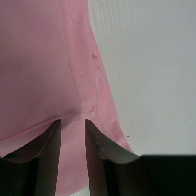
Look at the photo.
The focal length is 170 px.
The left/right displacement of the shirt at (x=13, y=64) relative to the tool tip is 1.8in to the left.
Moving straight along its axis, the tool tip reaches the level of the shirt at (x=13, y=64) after 1.0in.
